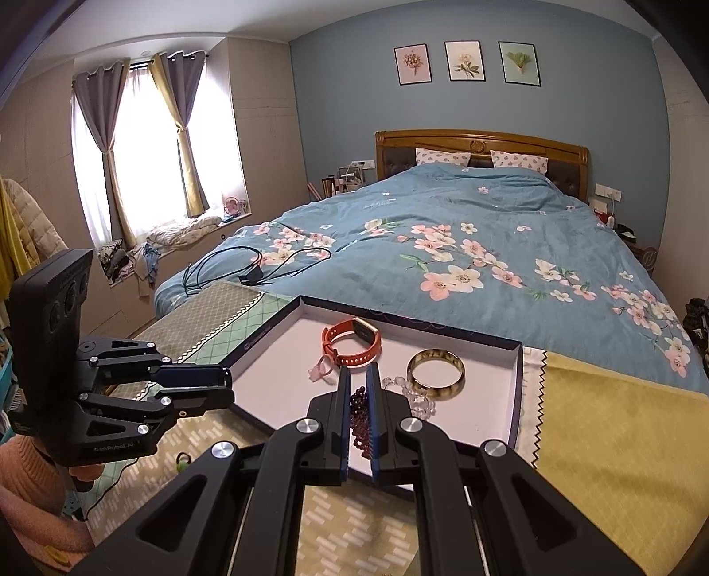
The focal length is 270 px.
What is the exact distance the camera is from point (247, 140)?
2025 millimetres

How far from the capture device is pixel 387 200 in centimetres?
111.0

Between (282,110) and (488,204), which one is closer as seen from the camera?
(488,204)

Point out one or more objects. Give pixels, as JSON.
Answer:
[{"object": "purple beaded bracelet", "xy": [360, 417]}]

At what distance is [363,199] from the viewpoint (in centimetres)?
136.6

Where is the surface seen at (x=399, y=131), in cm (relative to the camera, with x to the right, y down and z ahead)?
(36.9, -149.6, 196.2)

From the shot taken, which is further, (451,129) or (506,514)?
(451,129)

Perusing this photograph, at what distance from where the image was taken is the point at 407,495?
0.520ft

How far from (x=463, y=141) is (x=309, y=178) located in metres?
1.744

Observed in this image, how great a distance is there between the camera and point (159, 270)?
5.576ft

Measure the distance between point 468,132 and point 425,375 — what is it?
2.157 metres

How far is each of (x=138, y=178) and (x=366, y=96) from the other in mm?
2170

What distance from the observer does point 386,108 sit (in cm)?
193.4

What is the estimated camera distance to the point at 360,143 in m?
2.263

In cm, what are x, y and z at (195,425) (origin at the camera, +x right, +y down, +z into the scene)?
(-17.3, 12.8, 23.7)

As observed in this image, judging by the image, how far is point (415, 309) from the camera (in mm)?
503

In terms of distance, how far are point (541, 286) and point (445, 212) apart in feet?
1.575

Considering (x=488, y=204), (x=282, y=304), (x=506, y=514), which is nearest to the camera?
(x=506, y=514)
